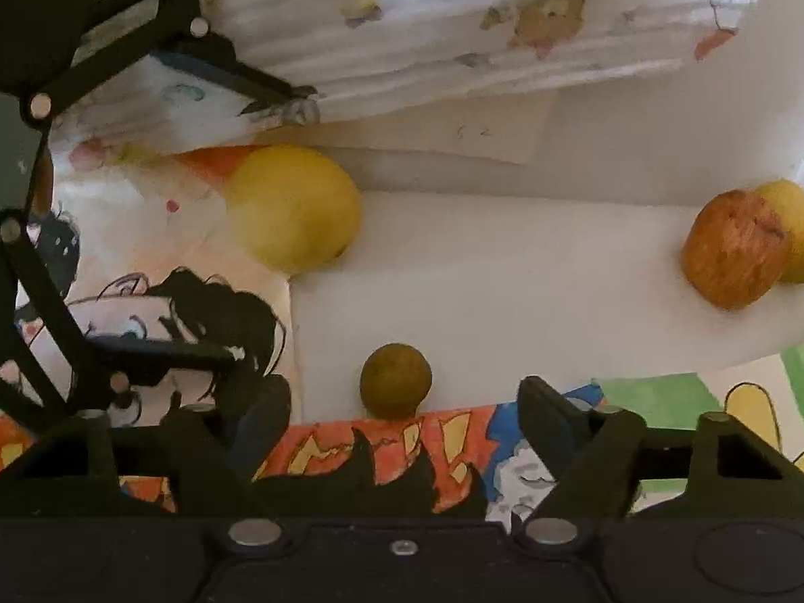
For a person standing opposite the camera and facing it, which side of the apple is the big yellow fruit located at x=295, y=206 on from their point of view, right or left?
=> right
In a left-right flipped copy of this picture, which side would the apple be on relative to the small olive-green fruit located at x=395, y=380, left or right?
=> left
